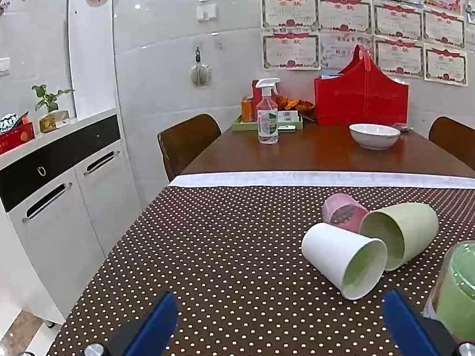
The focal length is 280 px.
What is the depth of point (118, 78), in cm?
124.3
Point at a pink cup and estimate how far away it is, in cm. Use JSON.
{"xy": [343, 210], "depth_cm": 36.9}
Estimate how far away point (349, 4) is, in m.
1.029
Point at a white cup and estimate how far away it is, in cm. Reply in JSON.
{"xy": [345, 260], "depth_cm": 27.8}
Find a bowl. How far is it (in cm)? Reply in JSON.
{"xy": [375, 136], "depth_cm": 78.7}
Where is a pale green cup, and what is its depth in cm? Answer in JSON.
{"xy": [402, 226], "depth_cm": 30.6}
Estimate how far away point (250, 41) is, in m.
1.158
